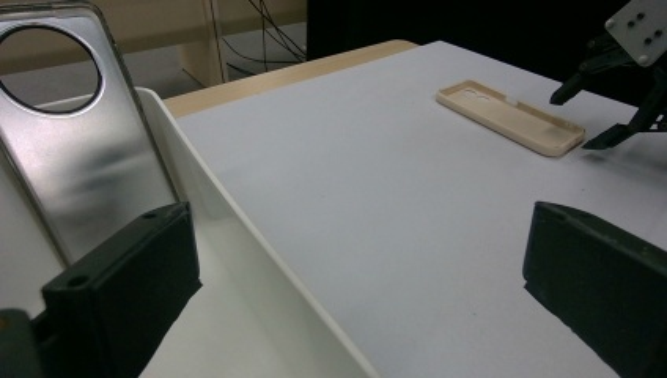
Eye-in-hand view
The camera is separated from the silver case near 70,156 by 8.6 in.
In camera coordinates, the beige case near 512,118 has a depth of 16.6 in.
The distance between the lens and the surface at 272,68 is 80.8 in.
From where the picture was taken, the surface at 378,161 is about 13.9 in away.
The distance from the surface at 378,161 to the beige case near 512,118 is 7.8 in.
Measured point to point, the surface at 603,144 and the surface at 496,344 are 10.4 in apart.
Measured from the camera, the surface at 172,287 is 3.1 in away.
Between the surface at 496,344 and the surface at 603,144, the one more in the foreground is the surface at 496,344.
